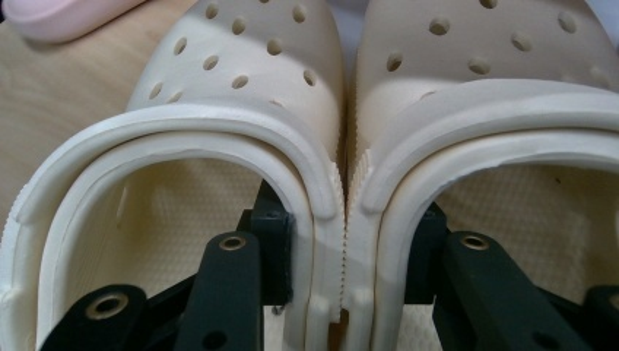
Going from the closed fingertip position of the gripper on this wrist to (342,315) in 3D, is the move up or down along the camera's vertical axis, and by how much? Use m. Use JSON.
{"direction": "down", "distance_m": 0.029}

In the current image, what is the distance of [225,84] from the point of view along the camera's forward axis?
0.090 metres

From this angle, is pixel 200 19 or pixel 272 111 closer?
pixel 272 111

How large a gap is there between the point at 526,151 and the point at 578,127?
11 mm

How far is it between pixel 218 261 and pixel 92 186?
0.134ft

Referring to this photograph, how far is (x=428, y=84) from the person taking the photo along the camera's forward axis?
3.37 inches

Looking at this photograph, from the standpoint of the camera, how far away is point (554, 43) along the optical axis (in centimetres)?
8.8

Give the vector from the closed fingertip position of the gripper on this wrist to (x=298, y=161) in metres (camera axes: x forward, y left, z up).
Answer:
(-0.039, 0.011, 0.010)

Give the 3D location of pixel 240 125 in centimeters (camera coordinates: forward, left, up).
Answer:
(7.3, 1.6, 1.1)

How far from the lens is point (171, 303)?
6.3cm

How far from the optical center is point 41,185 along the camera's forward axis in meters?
0.075

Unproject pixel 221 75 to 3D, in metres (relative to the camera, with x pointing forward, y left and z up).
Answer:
(0.092, 0.025, 0.029)

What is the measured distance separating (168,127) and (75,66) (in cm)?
28.7

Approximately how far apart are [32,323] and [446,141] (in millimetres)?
114

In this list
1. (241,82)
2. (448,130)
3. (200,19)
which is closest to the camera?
(448,130)

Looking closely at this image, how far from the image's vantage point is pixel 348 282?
0.253ft

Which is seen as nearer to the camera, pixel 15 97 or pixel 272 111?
pixel 272 111

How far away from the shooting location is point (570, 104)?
6.1 centimetres

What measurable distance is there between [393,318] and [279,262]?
0.100 feet

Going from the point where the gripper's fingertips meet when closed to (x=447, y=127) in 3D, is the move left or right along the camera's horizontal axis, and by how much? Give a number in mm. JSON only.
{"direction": "right", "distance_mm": 20}

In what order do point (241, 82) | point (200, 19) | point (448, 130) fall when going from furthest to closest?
point (200, 19) > point (241, 82) > point (448, 130)

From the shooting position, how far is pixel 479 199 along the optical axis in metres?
0.146

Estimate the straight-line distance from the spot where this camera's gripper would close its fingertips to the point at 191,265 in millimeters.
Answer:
93

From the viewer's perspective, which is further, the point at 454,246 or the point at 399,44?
the point at 399,44

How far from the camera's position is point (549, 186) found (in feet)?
0.456

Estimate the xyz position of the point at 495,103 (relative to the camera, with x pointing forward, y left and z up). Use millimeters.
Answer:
(64, -38, 15)

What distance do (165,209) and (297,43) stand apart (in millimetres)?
116
